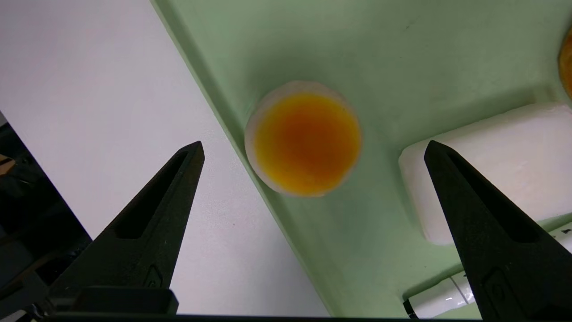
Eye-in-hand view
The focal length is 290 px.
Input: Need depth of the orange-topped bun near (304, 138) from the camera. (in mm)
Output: 149 millimeters.
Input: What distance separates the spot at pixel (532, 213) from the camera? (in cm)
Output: 15.3 centimeters.
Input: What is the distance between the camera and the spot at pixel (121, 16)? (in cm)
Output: 17.7 centimeters.
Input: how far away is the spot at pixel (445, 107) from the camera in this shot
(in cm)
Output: 16.9 centimeters.
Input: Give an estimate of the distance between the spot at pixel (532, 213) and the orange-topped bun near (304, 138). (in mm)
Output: 129 millimeters.
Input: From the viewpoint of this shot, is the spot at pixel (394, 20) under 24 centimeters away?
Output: Yes.
